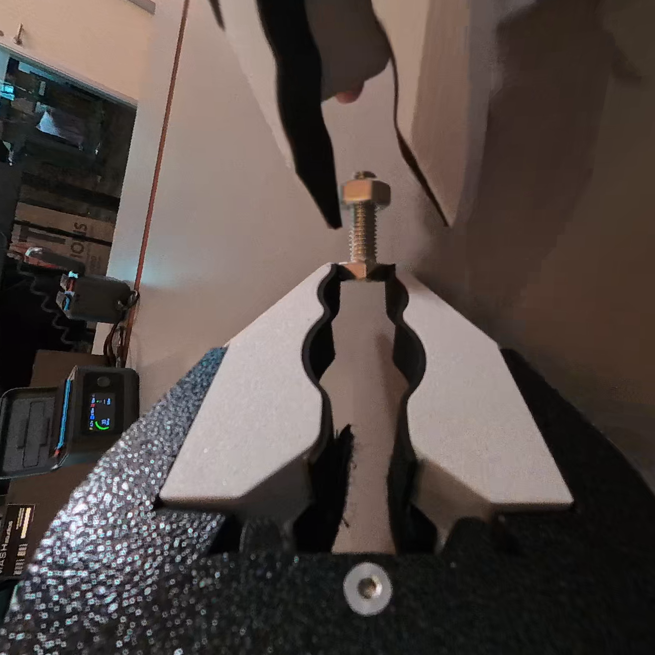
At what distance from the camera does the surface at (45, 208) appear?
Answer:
~3459 mm
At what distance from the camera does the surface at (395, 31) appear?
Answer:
~80 mm
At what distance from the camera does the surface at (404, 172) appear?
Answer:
~158 mm
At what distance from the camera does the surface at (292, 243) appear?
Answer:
~217 mm
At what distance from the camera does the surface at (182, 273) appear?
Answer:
~347 mm
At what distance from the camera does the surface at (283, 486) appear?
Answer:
~69 mm
